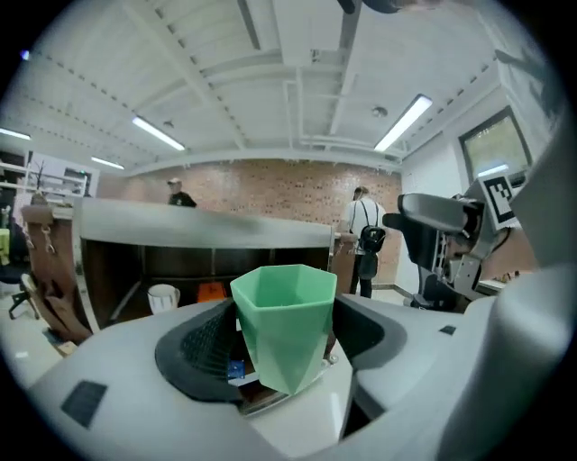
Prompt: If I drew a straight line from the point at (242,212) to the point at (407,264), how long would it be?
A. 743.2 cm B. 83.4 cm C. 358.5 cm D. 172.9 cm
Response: C. 358.5 cm

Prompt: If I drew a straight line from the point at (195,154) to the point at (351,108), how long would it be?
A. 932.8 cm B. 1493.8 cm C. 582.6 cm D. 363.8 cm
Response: D. 363.8 cm

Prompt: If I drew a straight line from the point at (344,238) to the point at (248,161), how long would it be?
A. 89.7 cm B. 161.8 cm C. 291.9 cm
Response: C. 291.9 cm

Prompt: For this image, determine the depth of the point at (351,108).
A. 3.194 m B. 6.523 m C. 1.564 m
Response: C. 1.564 m

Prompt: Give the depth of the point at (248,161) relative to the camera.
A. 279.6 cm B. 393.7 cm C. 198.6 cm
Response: A. 279.6 cm

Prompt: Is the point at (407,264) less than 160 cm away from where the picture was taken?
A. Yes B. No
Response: B. No

